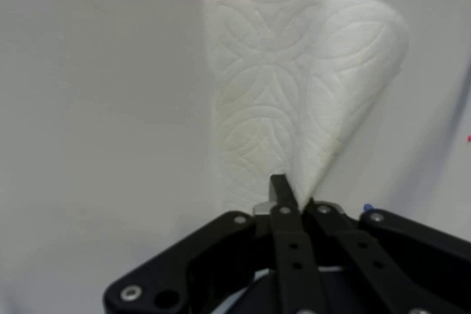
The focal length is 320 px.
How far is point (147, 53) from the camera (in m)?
0.155
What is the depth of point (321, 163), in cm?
13.9
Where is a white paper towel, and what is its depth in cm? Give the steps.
Pixel: (307, 52)
Edges: (213, 104), (377, 95)
Apparent size = sqrt((377 - 213)^2 + (104 - 95)^2) = 164 px
Physical size: about 7.8 cm
Depth = focal length * physical size / apparent size = 320 * 7.8 / 164 = 15.2 cm
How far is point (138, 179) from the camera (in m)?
0.183
